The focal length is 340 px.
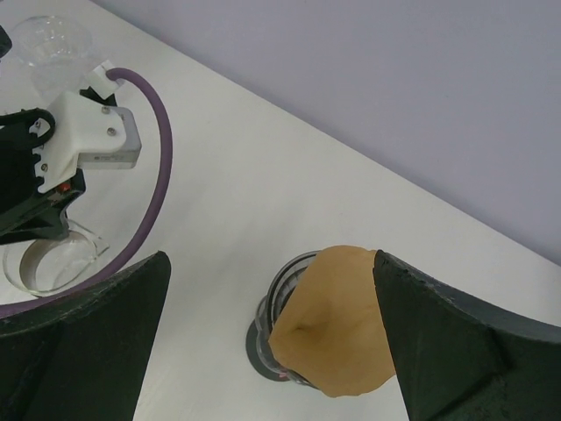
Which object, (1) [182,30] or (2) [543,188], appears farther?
(1) [182,30]

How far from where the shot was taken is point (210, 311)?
17.45 inches

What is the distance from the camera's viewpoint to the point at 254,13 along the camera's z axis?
0.511 m

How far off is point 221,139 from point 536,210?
0.524m

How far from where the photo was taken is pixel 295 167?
57.4cm

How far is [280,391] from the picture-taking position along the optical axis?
1.375 ft

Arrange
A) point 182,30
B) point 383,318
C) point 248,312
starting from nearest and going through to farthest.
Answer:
point 383,318 → point 248,312 → point 182,30

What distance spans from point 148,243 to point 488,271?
53.7 cm

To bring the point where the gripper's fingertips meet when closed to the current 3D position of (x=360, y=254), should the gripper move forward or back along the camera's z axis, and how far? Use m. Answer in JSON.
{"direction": "forward", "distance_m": 0.100}

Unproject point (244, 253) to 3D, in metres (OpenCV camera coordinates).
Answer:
(-0.051, 0.057, 0.488)

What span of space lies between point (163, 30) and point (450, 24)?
48.2cm

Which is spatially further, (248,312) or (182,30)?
(182,30)

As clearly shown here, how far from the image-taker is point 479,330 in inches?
2.91

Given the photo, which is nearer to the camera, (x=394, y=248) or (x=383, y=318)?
(x=383, y=318)

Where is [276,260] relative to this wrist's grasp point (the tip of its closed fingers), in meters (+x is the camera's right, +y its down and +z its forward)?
(-0.002, 0.047, 0.346)

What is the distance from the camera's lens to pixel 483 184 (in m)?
0.557

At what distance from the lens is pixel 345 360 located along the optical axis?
22.0 centimetres

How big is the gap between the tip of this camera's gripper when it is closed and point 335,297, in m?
0.104

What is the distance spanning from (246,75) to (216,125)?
116mm

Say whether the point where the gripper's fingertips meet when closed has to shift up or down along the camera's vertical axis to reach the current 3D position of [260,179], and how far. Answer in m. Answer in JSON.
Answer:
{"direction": "up", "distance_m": 0.074}

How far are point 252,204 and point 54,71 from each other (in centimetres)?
39.2

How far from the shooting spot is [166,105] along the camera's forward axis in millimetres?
571

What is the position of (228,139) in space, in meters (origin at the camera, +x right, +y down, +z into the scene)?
(-0.086, -0.121, 0.568)

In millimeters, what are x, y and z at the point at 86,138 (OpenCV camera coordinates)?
(-128, -50, 225)

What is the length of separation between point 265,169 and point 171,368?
31.5 cm

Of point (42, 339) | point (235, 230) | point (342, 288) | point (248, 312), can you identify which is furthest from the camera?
point (235, 230)

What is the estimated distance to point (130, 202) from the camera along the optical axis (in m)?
0.485
